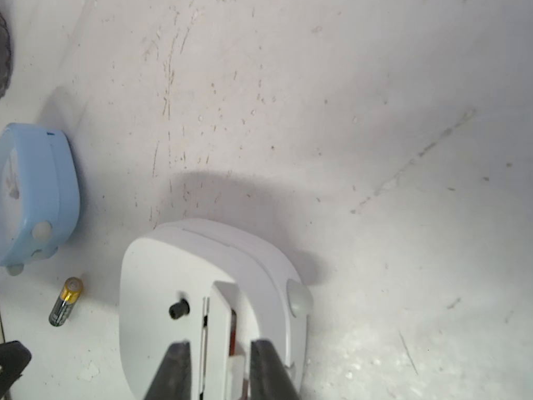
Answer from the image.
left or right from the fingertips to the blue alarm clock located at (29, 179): left
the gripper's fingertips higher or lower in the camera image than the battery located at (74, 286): lower
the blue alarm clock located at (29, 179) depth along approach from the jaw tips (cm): 14.5
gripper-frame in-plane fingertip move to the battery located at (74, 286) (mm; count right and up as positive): -115, -121
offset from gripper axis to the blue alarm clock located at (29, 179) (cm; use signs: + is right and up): -12.9, -3.0
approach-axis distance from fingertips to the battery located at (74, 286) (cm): 14.6
